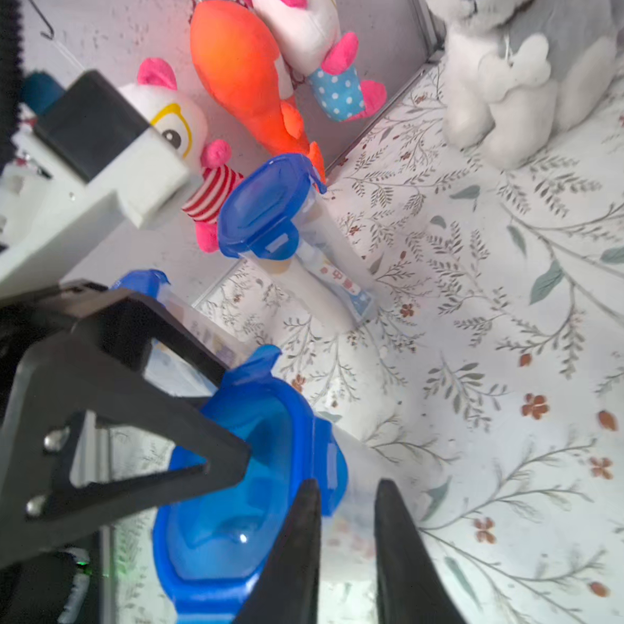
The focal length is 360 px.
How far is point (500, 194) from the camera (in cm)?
34.2
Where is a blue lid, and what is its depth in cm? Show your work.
Pixel: (265, 201)
Opposite edges: (247, 251), (296, 153)
Span in pixels = sqrt((296 - 247)**2 + (251 - 153)**2) = 110 px
True span ~ 8.2 cm
Depth = focal length * true span / span in pixels = 360 * 8.2 / 110 = 26.8 cm
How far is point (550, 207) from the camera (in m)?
0.31
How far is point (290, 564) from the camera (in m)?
0.07
